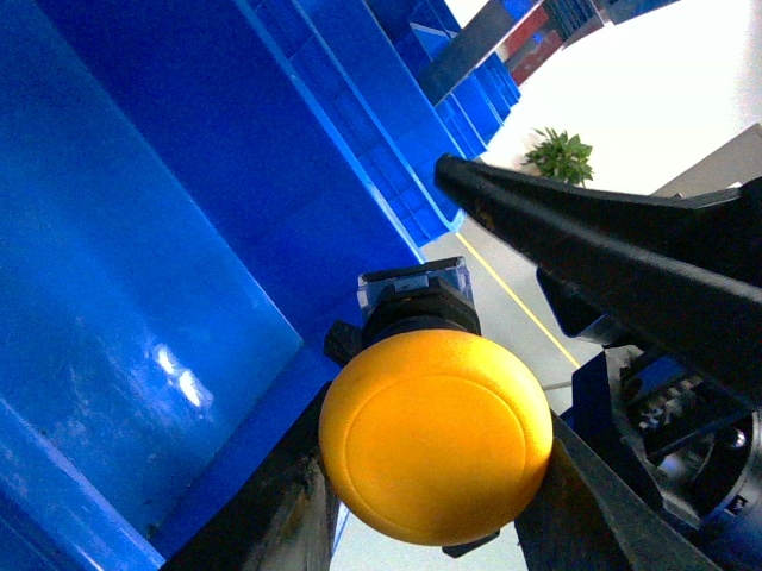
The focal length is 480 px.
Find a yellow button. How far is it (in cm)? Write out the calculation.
Pixel: (435, 434)
Opposite edges: (435, 330), (435, 545)
Apparent size = 545 - 330 = 215 px
Real size ~ 3.5 cm
Distance = focal length * real size / apparent size = 480 * 3.5 / 215 = 7.8 cm
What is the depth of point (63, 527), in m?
0.138
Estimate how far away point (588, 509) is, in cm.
6.7
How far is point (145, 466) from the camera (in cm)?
32.8
